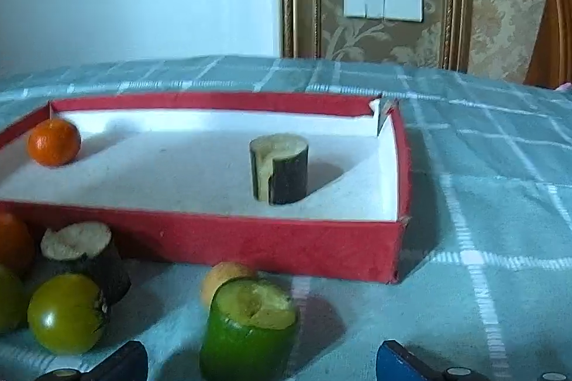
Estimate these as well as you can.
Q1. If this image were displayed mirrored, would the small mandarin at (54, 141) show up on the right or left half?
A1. right

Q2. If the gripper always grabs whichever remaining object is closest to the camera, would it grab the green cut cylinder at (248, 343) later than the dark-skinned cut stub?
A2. no

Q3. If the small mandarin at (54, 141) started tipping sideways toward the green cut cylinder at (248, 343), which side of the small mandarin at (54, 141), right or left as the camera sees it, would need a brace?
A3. right

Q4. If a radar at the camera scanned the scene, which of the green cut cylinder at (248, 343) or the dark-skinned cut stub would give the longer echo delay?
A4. the dark-skinned cut stub

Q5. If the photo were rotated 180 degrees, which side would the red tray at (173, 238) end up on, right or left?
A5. right

